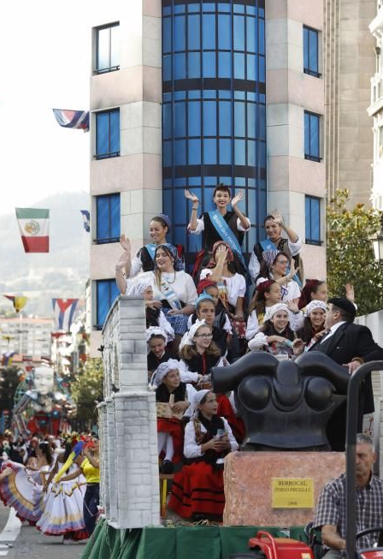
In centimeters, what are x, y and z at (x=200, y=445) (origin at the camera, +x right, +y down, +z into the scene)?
(8, 153, 1327)

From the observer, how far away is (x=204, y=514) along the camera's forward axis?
13002mm

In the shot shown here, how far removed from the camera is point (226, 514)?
482 inches

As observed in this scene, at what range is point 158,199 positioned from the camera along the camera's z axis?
40540 mm

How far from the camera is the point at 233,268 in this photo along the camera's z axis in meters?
16.8

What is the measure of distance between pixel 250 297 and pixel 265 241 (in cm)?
73

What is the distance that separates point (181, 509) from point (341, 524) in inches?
178

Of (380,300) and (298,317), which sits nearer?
(298,317)

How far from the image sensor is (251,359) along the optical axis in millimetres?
12067

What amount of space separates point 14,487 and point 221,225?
1158 cm

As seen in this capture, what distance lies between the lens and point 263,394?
1207 cm

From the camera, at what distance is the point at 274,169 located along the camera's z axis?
40.3 m

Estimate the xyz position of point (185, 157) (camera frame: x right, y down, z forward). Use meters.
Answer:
(-0.18, -3.36, 39.88)

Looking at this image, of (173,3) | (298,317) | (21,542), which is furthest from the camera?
(173,3)

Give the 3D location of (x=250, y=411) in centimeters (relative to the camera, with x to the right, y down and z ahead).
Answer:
(49, 111, 1216)

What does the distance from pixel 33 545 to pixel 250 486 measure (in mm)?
12822

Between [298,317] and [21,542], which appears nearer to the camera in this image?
[298,317]

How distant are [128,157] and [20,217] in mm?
5616

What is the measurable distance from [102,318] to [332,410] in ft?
102

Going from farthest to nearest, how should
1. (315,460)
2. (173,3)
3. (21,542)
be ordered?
1. (173,3)
2. (21,542)
3. (315,460)

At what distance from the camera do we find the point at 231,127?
3904 centimetres

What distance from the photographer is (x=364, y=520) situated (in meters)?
8.89

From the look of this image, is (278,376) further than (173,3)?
No
